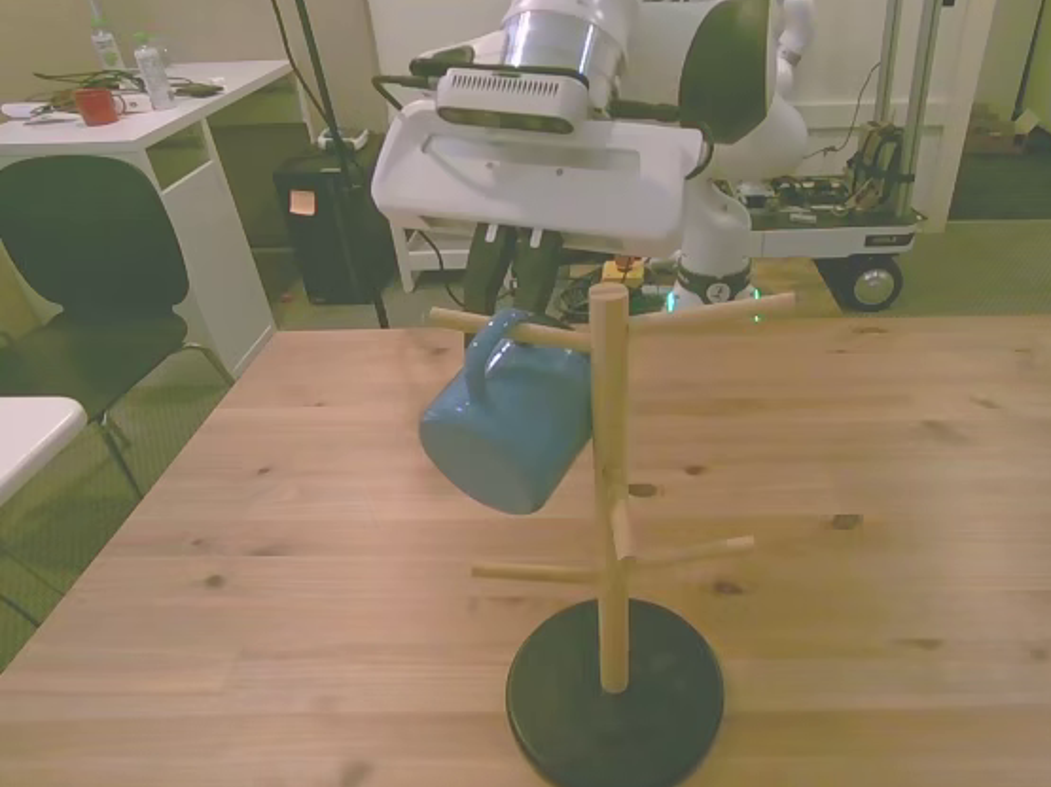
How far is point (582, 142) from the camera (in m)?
0.46
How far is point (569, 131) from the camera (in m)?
0.46
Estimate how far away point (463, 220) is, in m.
0.49
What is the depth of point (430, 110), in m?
0.47
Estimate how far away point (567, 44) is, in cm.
44.5
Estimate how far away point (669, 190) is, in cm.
43.7
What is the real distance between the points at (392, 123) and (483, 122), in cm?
6.0
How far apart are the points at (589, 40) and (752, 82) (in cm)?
13.1
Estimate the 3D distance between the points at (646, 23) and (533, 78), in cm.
13.7
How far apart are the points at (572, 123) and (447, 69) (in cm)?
8.8
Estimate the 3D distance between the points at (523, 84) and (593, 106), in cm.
4.4
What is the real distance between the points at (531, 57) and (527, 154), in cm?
5.6
